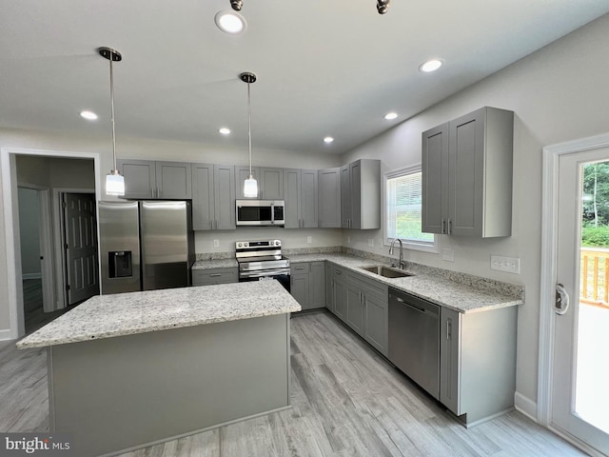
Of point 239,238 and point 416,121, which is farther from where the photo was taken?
point 239,238

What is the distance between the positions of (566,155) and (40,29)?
137 inches

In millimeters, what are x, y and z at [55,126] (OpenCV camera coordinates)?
(-3125, -1285, 3117)

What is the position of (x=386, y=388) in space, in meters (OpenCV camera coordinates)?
(0.75, 1.45, 2.25)

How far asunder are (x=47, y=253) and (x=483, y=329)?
19.9ft

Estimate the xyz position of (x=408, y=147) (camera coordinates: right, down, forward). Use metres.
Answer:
(1.28, -1.00, 3.06)

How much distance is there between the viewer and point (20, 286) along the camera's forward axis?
3.42m

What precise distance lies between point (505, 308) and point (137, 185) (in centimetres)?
438

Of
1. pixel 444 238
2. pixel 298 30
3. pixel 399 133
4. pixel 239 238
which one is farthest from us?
pixel 239 238

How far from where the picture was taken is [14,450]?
155 centimetres

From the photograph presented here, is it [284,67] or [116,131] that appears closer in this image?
[284,67]

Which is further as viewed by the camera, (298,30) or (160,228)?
(160,228)

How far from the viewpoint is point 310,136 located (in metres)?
3.65

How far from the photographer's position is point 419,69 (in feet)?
6.56

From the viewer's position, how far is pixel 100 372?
1.61 m

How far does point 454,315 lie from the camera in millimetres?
1818

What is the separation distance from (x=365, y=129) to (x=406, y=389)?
3.03 metres

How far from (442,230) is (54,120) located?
175 inches

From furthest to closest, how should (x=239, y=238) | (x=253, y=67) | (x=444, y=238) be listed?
(x=239, y=238) → (x=444, y=238) → (x=253, y=67)

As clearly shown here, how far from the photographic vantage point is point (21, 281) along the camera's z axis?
3.46m

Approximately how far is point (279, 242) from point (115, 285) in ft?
7.73

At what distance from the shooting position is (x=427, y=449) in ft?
5.42

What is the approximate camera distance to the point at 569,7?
4.65ft
